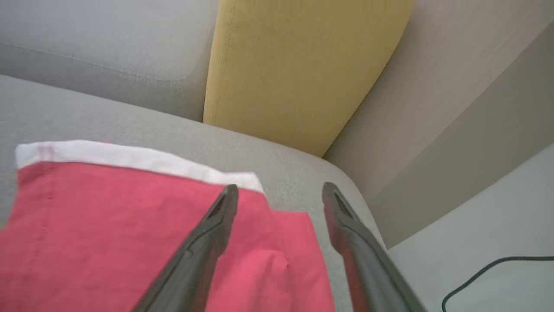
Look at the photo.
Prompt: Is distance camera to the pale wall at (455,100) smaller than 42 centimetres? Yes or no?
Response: Yes

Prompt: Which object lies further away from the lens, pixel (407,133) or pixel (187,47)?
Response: Pixel (187,47)

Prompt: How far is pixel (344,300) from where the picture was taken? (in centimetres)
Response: 21.3 centimetres

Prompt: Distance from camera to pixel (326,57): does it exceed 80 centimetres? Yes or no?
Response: No

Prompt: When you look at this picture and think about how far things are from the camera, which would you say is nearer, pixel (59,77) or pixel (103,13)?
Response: Pixel (59,77)

